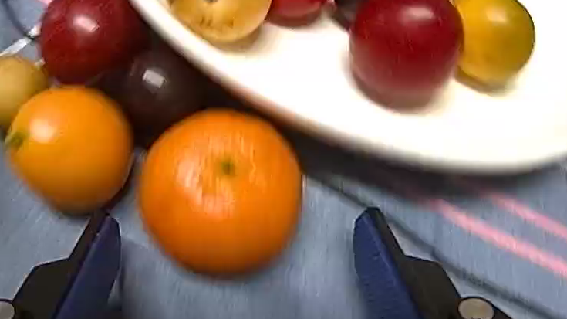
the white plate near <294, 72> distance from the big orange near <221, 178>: 2.7 inches.
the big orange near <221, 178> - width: 1.7 inches.
